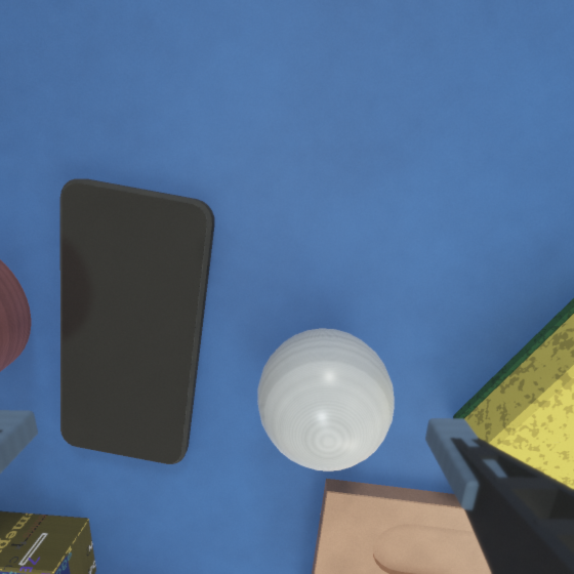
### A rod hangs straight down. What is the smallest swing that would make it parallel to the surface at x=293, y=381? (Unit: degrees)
Around 40°.

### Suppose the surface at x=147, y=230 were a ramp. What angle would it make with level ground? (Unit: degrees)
Around 0°.

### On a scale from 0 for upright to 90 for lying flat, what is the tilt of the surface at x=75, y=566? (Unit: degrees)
Around 0°.

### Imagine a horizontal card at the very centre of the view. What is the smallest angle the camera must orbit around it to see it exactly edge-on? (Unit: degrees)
Around 74°.

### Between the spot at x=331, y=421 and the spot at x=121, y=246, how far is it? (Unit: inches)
Around 5 inches.

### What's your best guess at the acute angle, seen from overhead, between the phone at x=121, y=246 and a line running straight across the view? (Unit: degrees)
Around 80°.

